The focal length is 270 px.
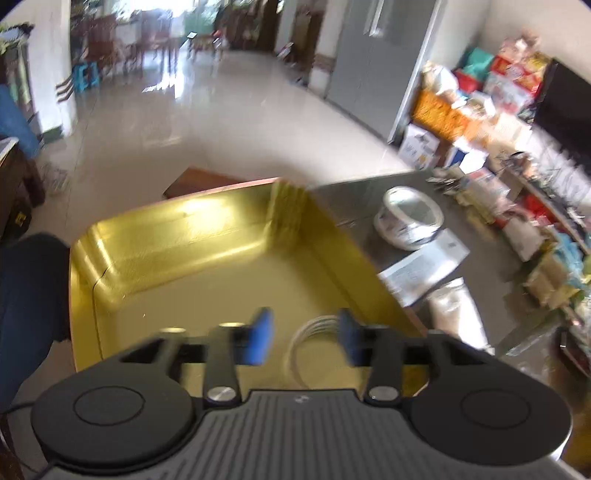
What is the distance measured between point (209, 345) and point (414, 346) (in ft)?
0.207

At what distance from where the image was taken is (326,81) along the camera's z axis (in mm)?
2310

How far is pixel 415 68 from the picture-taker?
1488mm

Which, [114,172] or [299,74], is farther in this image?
[299,74]

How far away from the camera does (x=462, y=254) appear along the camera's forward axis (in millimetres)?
336

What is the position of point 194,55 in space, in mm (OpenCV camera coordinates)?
(-1657, -3053, 3307)

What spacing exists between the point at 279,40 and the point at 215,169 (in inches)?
148.00

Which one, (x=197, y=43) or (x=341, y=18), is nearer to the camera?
(x=341, y=18)

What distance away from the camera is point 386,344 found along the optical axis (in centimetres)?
7.6

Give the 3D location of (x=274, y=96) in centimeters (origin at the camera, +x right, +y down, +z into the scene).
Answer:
(-23.6, -141.7, 228.3)

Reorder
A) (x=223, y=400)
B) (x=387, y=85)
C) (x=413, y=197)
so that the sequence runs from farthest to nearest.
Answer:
1. (x=387, y=85)
2. (x=413, y=197)
3. (x=223, y=400)

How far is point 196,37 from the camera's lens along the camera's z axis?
318.6 centimetres

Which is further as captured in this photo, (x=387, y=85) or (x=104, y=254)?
(x=387, y=85)

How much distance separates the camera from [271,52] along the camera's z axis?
12.646ft

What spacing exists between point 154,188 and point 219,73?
244.9cm

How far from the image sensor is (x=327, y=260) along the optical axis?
306 millimetres

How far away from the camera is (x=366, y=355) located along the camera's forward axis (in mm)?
83

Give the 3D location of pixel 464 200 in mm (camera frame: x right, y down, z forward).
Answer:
(361, -106, 520)

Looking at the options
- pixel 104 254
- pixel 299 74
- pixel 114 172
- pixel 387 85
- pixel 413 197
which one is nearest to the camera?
pixel 104 254

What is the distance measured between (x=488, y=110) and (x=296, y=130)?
1.429 m

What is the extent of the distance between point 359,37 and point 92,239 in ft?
7.986

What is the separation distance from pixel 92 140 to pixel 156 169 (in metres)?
0.800

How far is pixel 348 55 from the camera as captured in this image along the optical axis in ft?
6.343
